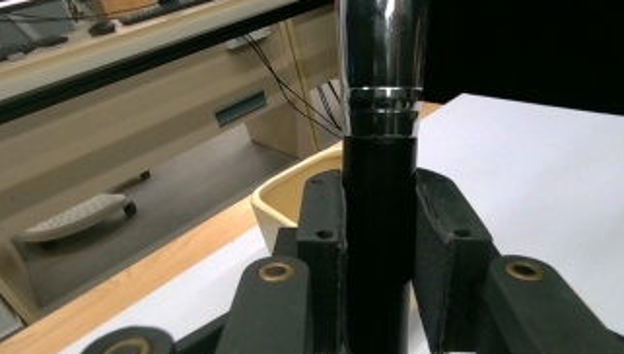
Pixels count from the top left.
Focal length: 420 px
is the spot at 335,127 more distant from the lens than the spot at 189,123
Answer:
yes
is the spot at 381,249 more distant from the lens than the spot at 69,164
Answer:
no
is the spot at 418,59 more distant from the lens than the spot at 8,152
Answer:
no
Please tell me the depth of the spot at 0,337 as seen from the camera. (in meters) Round it. Digits only.
Answer:
1.3
Tell me the distance between the spot at 381,249 and the spot at 0,337. (in meters) Round it. Digits only.
Answer:
1.6
Give me the direct distance from the spot at 189,123 to the spot at 8,152. (in meters) Round it. Digits only.
Answer:
0.5
What's the spatial distance between the spot at 335,127 and the spot at 69,164 in meters? Round it. Digits only.
Answer:
1.1
